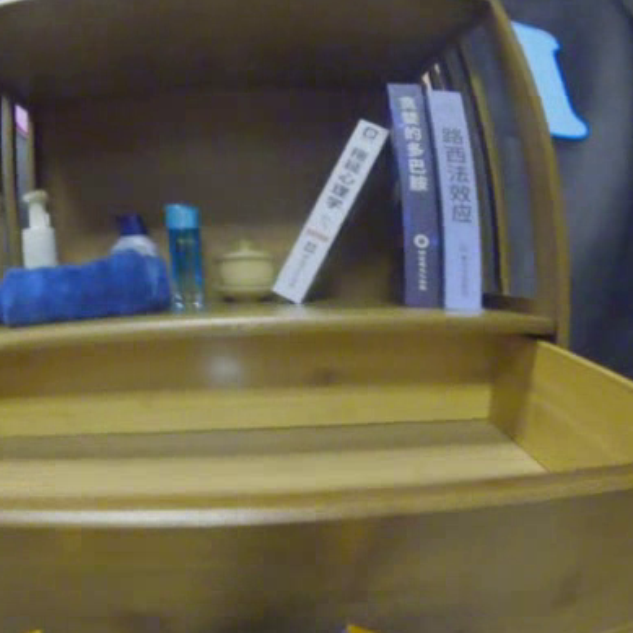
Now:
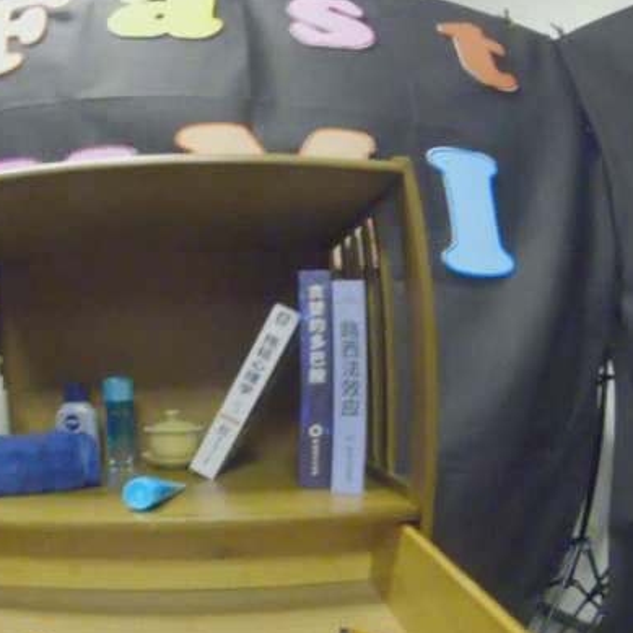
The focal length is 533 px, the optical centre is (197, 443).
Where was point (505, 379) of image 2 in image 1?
[588, 241]
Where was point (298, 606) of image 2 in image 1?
[410, 443]
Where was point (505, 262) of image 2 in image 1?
[579, 128]
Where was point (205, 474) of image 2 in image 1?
[291, 298]
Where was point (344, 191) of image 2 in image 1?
[425, 16]
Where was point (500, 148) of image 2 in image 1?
[558, 30]
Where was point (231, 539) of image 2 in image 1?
[332, 356]
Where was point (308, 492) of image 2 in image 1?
[416, 310]
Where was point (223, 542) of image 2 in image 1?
[322, 362]
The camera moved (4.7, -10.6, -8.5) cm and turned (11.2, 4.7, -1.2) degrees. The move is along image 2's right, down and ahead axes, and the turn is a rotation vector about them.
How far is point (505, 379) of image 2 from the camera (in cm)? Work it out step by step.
Same point in image 1: (588, 241)
Lens distortion: too large to triangulate
Depth ≈ 84.9 cm
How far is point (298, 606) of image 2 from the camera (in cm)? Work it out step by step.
Same point in image 1: (410, 443)
Lens distortion: too large to triangulate
Depth ≈ 53.2 cm
